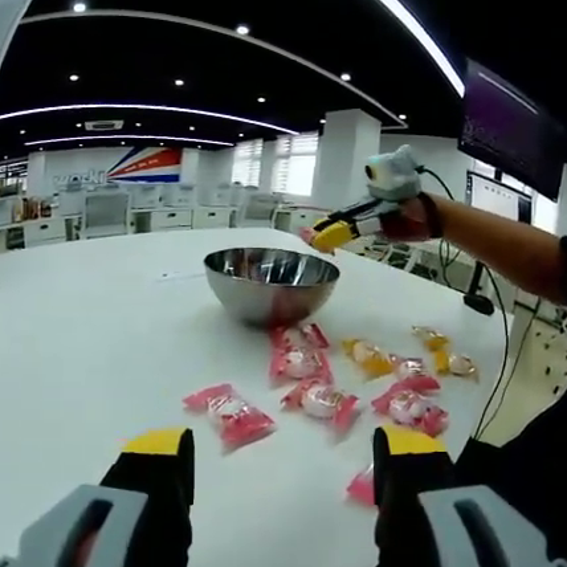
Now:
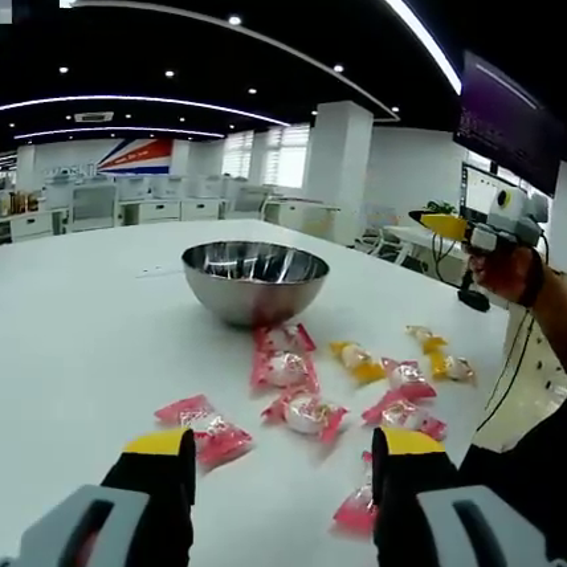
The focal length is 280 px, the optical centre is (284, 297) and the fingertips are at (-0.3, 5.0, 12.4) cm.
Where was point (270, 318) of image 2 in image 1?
[287, 318]
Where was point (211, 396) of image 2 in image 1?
[235, 384]
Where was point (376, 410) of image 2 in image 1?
[385, 399]
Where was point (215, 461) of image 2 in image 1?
[240, 441]
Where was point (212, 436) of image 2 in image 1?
[237, 419]
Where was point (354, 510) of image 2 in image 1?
[365, 484]
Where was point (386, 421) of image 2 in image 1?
[393, 409]
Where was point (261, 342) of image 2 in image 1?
[278, 339]
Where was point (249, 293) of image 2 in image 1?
[267, 295]
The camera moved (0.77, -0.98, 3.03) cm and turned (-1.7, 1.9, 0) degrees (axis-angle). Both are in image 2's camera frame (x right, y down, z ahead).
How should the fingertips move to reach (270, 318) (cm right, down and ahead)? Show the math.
Match in image 1: (287, 318)
Lens distortion: small
With the camera's turn undone = (287, 318) rotated by (1.7, -1.9, 0) degrees = (278, 310)
Disparity in x = 278 - 270 = 8 px, too small to triangulate
Estimated depth: about 33.3 cm
Right of the camera = (x - centre x) * depth / focal length = (270 - 284) * 33.3 / 280 = -1.7 cm
Down from the camera = (y - centre y) * depth / focal length = (318 - 297) * 33.3 / 280 = 2.5 cm
Offset = (right, down, depth) - fingertips = (-1.7, 2.5, 33.3) - (-0.3, 5.0, 12.4) = (-1.4, -2.5, 20.9) cm
Between the fingers? no
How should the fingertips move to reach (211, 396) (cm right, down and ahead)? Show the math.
Match in image 1: (235, 384)
Lens distortion: too large to triangulate
Estimated depth: about 24.8 cm
Right of the camera: about -7.0 cm
Down from the camera: about 9.3 cm
Offset = (right, down, depth) - fingertips = (-7.0, 9.3, 24.8) - (-0.3, 5.0, 12.4) = (-6.7, 4.3, 12.4) cm
Between the fingers? no
